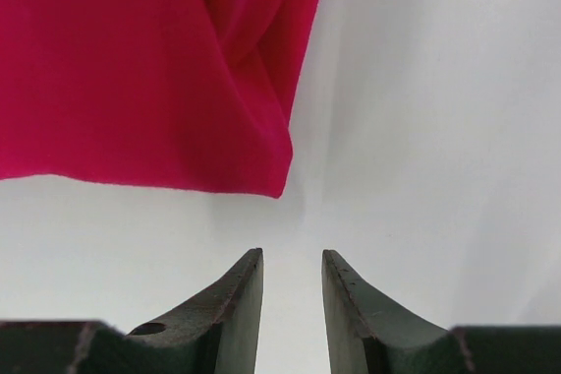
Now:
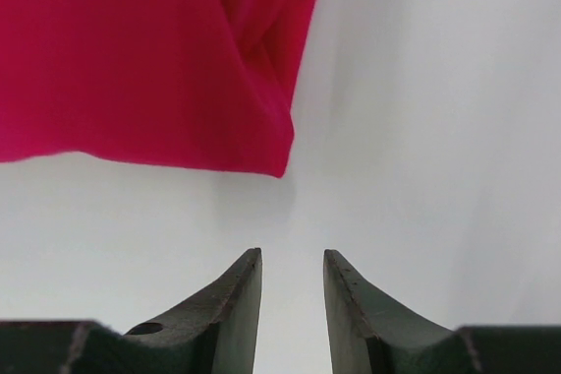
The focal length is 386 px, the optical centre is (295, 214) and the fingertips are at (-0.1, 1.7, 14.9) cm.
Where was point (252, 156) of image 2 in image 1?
[246, 176]
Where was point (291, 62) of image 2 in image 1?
[290, 70]
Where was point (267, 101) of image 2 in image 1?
[261, 116]
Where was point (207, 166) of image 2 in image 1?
[197, 187]
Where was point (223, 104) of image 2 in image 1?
[210, 124]
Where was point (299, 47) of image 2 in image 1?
[299, 53]
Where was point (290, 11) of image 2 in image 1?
[288, 12]
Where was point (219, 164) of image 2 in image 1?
[210, 185]
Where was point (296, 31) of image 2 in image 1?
[295, 36]
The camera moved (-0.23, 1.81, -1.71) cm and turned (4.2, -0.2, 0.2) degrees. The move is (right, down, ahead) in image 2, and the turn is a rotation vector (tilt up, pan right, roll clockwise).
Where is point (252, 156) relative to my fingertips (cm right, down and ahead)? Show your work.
In image 1: (246, 176)
Lens distortion: small
Without the rotation = (246, 176) rotated by (-4.2, 0.2, -0.2) degrees = (248, 205)
Disparity in y = 205 - 156 = 49 px
Pixels from centre = 205 - 214 = -9 px
Depth = (focal length * move down - pixels from centre * move ahead) / disparity = (386 * 1.81 - (-9) * (-1.71)) / 49 = (698.66 - 15.39) / 49 = 683.27 / 49 = 13.9 cm
Right of the camera = (x - centre x) * depth / focal length = (252 - 295) * 13.9 / 386 = -1.5 cm
Down from the camera = (y - centre y) * depth / focal length = (156 - 214) * 13.9 / 386 = -2.1 cm
From the fingertips = (right, down, depth) - fingertips = (-1.5, -2.1, 13.9) - (-0.1, 1.7, 14.9) = (-1.4, -3.8, -1.0) cm
Between the fingers? no
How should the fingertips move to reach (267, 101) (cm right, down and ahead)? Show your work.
In image 1: (261, 116)
Lens distortion: small
Without the rotation = (261, 116) rotated by (-4.2, 0.2, -0.2) degrees = (263, 146)
Disparity in y = 146 - 101 = 45 px
Pixels from centre = 146 - 214 = -68 px
Depth = (focal length * move down - pixels from centre * move ahead) / disparity = (386 * 1.81 - (-68) * (-1.71)) / 45 = (698.66 - 116.28) / 45 = 582.38 / 45 = 12.9 cm
Right of the camera = (x - centre x) * depth / focal length = (267 - 295) * 12.9 / 386 = -0.9 cm
Down from the camera = (y - centre y) * depth / focal length = (101 - 214) * 12.9 / 386 = -3.8 cm
From the fingertips = (right, down, depth) - fingertips = (-0.9, -3.8, 12.9) - (-0.1, 1.7, 14.9) = (-0.8, -5.5, -2.0) cm
Between the fingers? no
